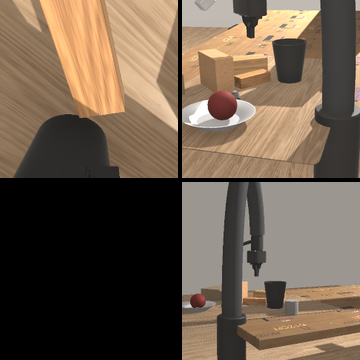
Prompt: Give me the depth of the block at (83, 40).
Response: 7.4 inches

Prompt: What is the depth value of the spot at (126, 57)?
Response: 8.7 inches

Prompt: Is the spot at (133, 143) nearer than 20 inches to the camera or not?
Response: Yes

Prompt: Tell me how far it is between the spot at (126, 57) and the spot at (133, 143).
Response: 3.3 inches

Prompt: Estimate the distance between the camera and the spot at (128, 3).
Response: 7.8 inches

Prompt: Guess how far the spot at (26, 25) is from the lens.
Response: 8.4 inches

